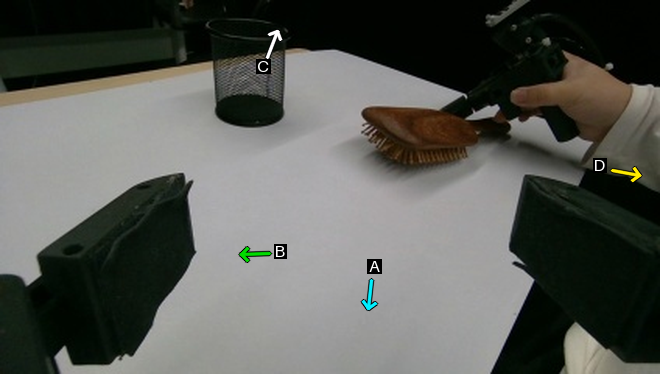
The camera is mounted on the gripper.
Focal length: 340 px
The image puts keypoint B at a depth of 0.237 m.
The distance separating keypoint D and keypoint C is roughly 0.431 m.
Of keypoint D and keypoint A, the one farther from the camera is keypoint D.
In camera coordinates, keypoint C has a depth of 0.388 m.
